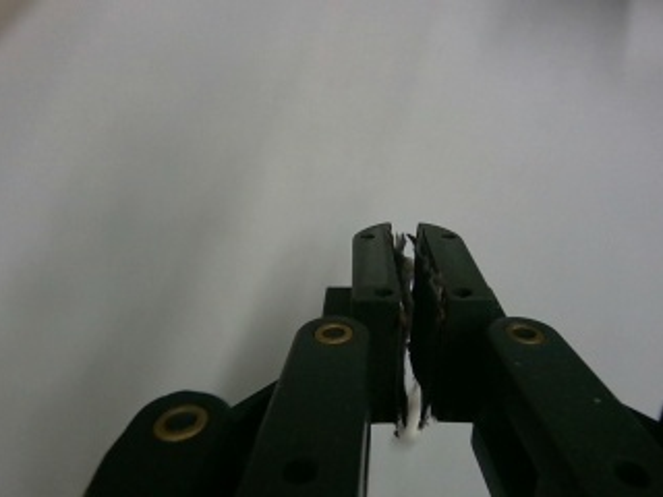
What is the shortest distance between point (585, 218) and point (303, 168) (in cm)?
11.2

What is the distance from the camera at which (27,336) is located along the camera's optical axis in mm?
129

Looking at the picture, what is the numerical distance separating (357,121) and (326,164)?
0.02 m

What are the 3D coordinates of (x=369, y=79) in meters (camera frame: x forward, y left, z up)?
(0.184, -0.016, 0.069)

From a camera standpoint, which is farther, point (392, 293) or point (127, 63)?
point (127, 63)

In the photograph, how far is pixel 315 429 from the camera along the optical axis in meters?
0.05

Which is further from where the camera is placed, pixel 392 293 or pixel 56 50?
pixel 56 50

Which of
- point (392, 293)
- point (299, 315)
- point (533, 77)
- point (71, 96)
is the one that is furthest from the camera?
point (533, 77)

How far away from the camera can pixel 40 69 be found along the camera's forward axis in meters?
0.17

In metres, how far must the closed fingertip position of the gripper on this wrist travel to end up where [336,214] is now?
0.05

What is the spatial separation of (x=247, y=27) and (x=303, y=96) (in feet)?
0.13

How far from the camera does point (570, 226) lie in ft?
0.55

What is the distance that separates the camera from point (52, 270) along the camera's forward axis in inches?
5.41

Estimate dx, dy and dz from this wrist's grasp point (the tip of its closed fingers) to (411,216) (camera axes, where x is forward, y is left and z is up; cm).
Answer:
(4.8, -1.2, 1.9)

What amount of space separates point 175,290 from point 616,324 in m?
0.15

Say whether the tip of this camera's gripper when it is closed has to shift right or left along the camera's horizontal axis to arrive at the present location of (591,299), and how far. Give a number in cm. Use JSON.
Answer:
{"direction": "right", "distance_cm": 7.8}

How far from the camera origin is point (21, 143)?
5.99 inches

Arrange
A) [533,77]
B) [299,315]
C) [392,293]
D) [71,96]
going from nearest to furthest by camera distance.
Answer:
[392,293]
[299,315]
[71,96]
[533,77]

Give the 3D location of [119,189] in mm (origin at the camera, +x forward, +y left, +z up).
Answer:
(150, 69, 19)

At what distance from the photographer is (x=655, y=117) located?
199 millimetres

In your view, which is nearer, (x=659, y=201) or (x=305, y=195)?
(x=305, y=195)

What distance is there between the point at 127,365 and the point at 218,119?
8.9cm

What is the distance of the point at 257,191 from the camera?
0.16 m

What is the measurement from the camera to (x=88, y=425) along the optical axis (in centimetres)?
12.2

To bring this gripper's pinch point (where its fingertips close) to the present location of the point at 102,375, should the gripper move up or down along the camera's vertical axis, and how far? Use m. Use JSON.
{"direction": "down", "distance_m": 0.028}

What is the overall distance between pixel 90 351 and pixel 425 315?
9.7 cm

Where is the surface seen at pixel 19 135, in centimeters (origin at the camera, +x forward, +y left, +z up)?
(15.3, 10.2, 3.7)
